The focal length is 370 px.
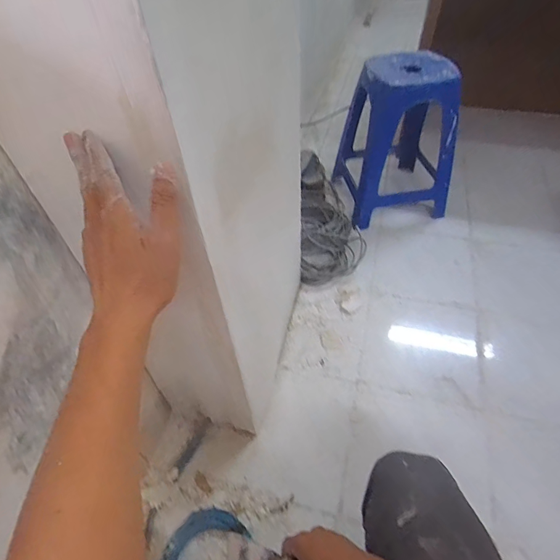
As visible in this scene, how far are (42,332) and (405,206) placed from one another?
1.18 meters

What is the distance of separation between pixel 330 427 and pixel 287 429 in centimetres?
10.1

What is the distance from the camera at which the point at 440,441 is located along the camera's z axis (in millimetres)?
853

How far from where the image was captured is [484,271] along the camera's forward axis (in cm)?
114.2

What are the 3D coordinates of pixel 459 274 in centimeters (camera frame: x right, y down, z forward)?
(56.6, -1.9, 117.9)

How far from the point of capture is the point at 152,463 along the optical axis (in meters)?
0.84

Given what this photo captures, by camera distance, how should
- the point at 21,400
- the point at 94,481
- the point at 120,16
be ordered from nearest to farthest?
the point at 94,481 < the point at 120,16 < the point at 21,400

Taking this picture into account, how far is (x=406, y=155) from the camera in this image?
4.703ft

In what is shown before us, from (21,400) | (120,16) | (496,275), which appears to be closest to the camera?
(120,16)

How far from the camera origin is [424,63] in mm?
1067

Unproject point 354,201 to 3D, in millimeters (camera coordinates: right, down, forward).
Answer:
(259, -271, 1287)

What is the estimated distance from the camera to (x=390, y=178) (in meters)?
1.58

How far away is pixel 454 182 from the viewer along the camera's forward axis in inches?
51.17

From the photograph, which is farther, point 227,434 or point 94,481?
point 227,434

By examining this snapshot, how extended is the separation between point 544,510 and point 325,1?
79.70 inches

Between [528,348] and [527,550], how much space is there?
48.8 cm

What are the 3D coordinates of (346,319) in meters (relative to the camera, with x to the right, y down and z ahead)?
(0.190, 0.112, 1.070)

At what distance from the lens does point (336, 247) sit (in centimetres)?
115.6

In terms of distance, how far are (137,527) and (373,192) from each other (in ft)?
3.73

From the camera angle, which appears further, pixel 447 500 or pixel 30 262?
pixel 447 500

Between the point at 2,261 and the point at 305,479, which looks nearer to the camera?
the point at 2,261

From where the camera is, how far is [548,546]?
2.360 ft

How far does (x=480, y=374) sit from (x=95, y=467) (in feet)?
3.17
